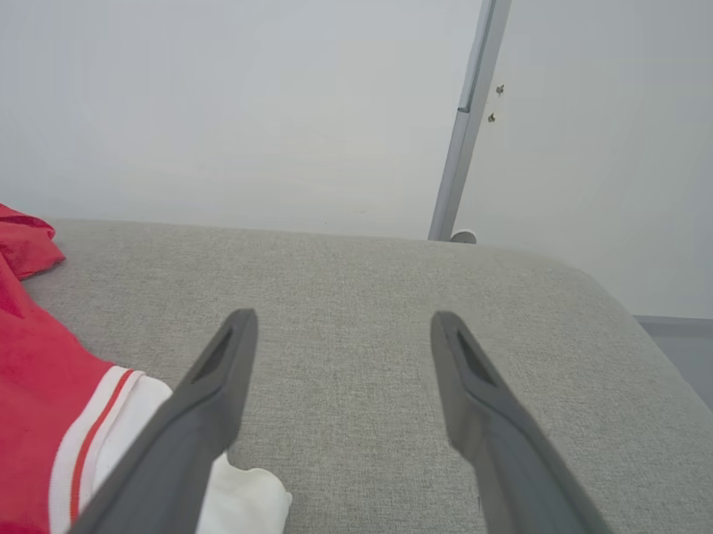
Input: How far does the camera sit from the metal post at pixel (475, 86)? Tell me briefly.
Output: Estimated at 56 cm.
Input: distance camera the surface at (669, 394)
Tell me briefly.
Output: Approximately 33 cm.
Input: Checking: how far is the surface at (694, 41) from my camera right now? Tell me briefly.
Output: Close to 58 cm.
